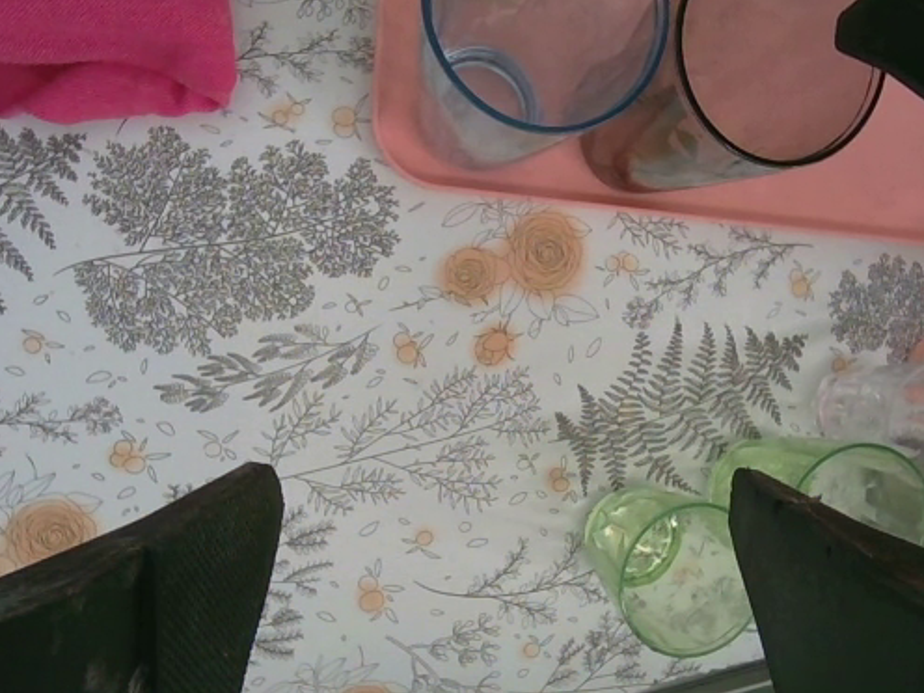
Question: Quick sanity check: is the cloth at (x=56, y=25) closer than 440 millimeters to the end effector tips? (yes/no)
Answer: Yes

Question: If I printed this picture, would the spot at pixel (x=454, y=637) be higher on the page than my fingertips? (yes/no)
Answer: No

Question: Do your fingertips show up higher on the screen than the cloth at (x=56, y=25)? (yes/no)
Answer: No

